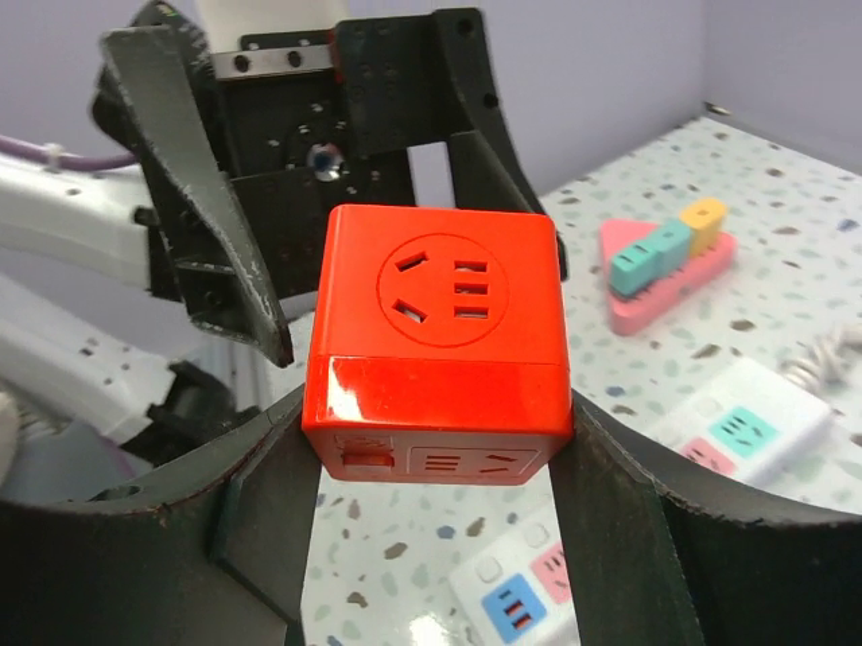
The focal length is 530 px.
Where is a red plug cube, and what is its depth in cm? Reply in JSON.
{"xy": [438, 384], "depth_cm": 11.4}
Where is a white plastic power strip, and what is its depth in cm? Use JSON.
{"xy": [513, 591], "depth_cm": 36.1}
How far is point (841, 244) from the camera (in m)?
0.518
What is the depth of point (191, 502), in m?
0.069
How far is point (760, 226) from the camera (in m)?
0.571
